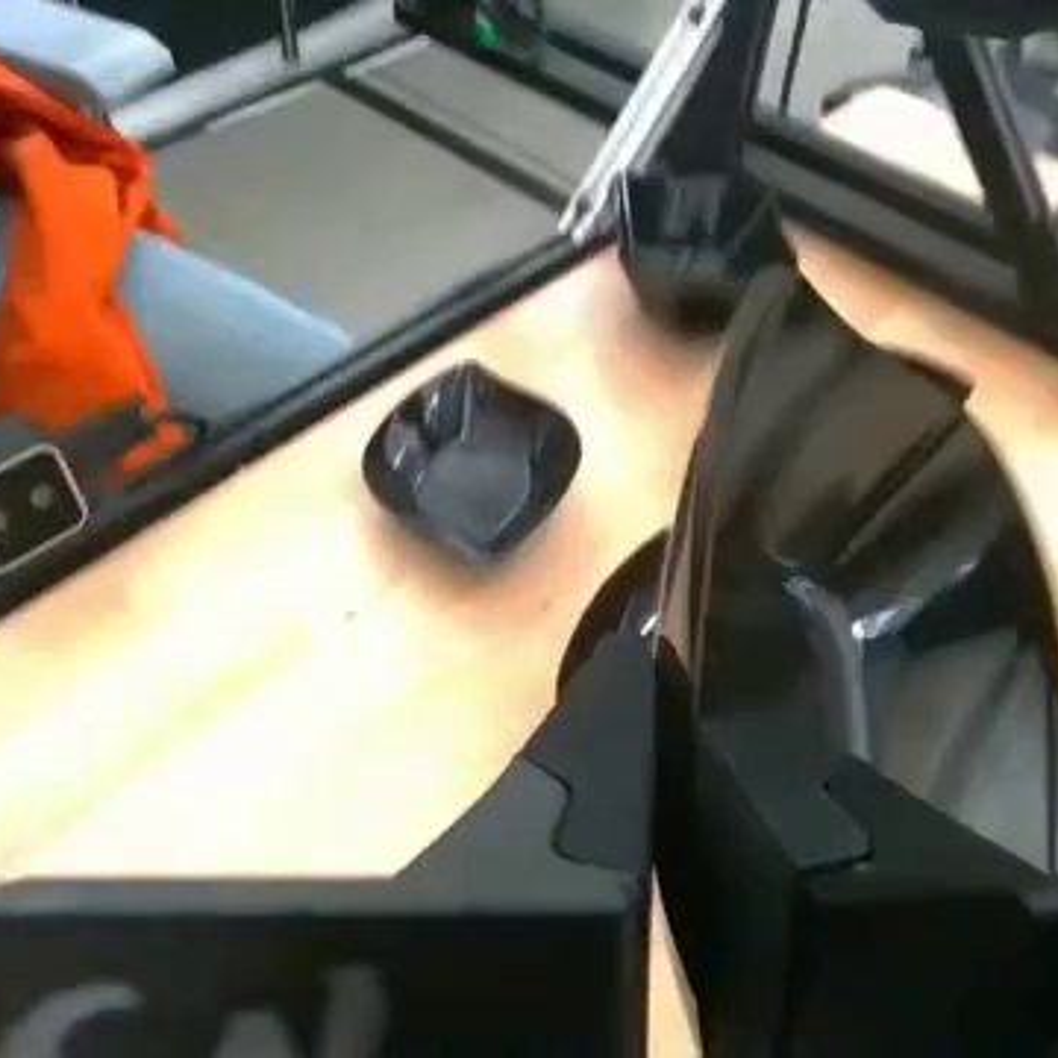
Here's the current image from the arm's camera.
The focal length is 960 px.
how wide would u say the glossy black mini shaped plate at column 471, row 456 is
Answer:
I'd say 79 millimetres.
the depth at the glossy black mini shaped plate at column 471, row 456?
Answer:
The glossy black mini shaped plate at column 471, row 456 sits about 402 millimetres away.
